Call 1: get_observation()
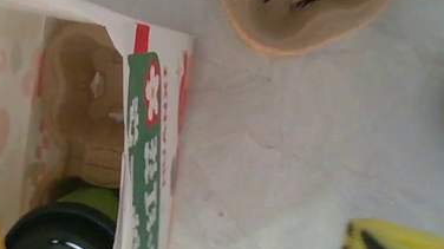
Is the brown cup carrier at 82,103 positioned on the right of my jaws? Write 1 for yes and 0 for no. 0
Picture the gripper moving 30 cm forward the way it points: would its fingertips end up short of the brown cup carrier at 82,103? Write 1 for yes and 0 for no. 0
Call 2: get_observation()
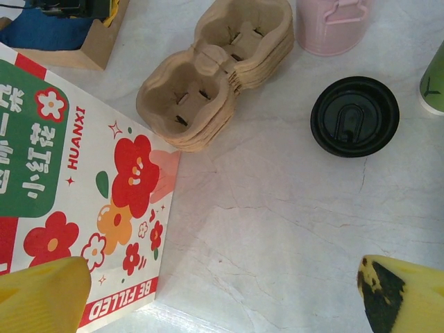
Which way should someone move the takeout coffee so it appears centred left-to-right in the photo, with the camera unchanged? Left
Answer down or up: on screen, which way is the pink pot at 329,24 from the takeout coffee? Up
